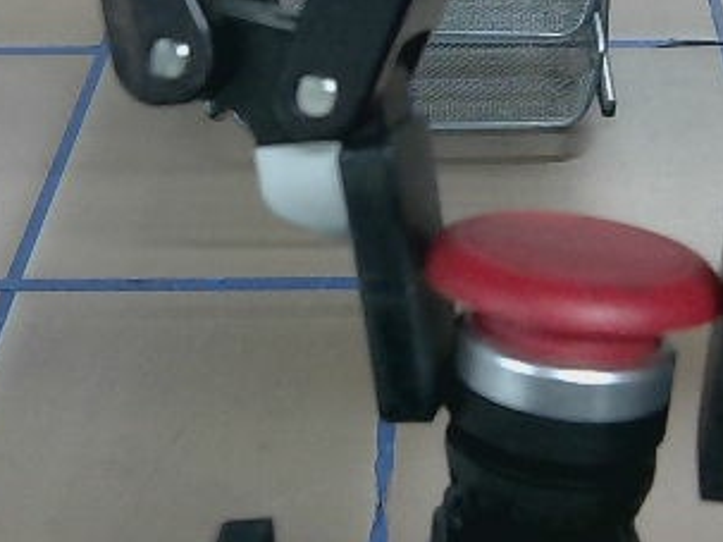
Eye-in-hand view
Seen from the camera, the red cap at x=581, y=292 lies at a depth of 13.9 centimetres.
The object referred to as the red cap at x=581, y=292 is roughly 3.8 centimetres long.
